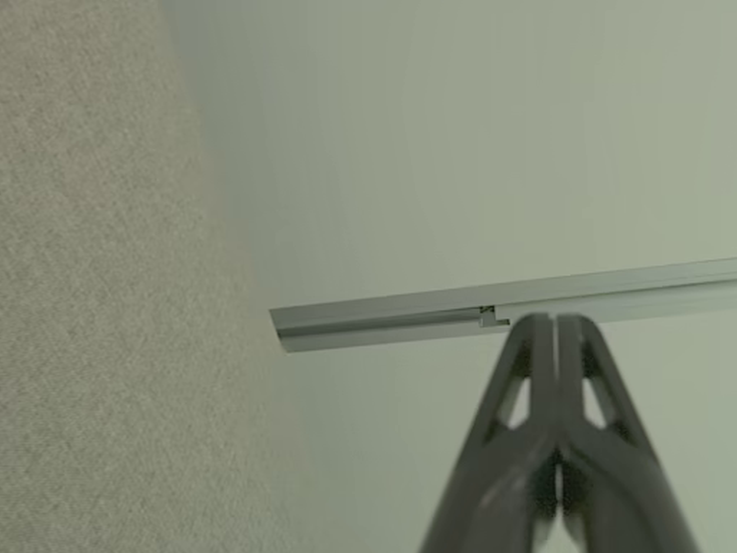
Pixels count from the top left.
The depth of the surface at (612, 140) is 26.6 inches.
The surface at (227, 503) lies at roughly 14.5 inches from the camera.
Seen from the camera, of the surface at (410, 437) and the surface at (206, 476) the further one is the surface at (410, 437).
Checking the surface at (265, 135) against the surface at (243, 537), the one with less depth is the surface at (243, 537).
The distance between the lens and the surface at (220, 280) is 16.3 inches.
